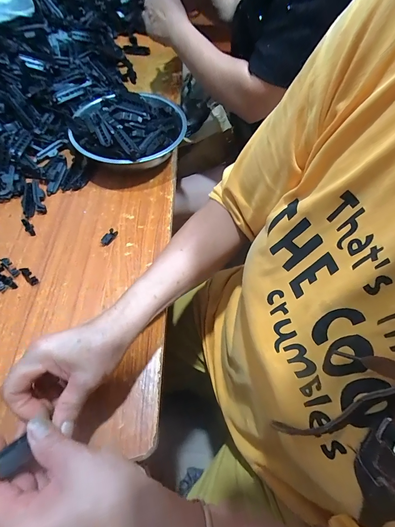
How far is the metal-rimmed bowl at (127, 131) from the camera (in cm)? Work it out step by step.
Endpoints: (67, 130), (185, 134)
Physical span ≈ 21.6 cm
Span in pixels = sqrt((185 - 67)^2 + (134 - 130)^2) = 118 px
Focal length ≈ 280 px
Distance = focal length * physical span / span in pixels = 280 * 21.6 / 118 = 51.3 cm
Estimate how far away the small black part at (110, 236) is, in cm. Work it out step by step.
Endpoints: (116, 230), (102, 246)
Physical span ≈ 3.3 cm
Span in pixels = sqrt((116 - 102)^2 + (246 - 230)^2) = 21 px
Distance = focal length * physical span / span in pixels = 280 * 3.3 / 21 = 44.0 cm
